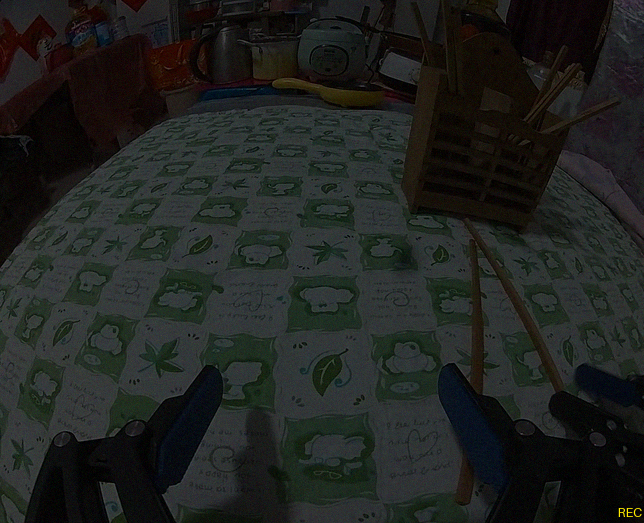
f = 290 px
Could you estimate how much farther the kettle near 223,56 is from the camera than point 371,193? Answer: Around 46.4 centimeters.
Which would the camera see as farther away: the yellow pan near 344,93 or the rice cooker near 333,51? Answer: The rice cooker.
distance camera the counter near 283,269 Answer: Around 19.8 centimeters.
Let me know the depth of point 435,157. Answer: Around 22.9 centimeters.
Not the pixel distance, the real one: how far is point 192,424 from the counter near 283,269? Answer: Around 12.9 centimeters.
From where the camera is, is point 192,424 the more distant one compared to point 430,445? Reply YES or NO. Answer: NO.
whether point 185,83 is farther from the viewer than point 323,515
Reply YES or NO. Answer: YES.
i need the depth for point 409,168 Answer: Around 27.5 centimeters.
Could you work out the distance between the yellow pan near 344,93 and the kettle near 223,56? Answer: Around 51.7 centimeters.
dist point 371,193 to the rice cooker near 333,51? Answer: Around 68.9 centimeters.
